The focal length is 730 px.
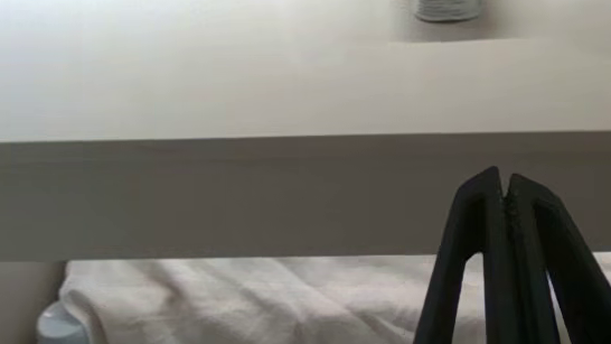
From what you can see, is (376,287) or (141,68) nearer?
(141,68)

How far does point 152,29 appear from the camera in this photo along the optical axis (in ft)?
1.720

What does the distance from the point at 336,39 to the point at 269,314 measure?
0.349 metres

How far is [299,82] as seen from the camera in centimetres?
44.6

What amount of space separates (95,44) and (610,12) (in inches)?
13.35

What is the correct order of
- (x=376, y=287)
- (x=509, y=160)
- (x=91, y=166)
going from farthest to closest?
(x=376, y=287) > (x=91, y=166) > (x=509, y=160)

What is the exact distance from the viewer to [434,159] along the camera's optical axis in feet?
1.307

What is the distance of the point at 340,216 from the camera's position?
44.0 centimetres

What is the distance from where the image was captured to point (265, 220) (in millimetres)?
451

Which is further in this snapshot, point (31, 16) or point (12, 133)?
point (31, 16)

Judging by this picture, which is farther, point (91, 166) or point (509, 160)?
point (91, 166)

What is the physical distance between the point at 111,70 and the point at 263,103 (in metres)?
0.111

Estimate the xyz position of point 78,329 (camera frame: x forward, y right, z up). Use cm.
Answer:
(76.3, -22.0, -15.8)

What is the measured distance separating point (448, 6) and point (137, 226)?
9.43 inches

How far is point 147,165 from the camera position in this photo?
435 mm

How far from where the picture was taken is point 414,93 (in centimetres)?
42.1

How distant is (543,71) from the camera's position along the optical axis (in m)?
0.421

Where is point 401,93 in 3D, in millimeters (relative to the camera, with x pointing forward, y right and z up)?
(422, 56, 45)

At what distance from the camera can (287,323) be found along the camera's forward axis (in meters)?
0.732

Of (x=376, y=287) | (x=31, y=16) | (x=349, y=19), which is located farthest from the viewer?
(x=376, y=287)

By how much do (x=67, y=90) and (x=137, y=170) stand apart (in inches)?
3.03

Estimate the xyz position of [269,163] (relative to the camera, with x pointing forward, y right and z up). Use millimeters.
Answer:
(420, -18, 5)

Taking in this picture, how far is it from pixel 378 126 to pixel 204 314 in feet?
1.361
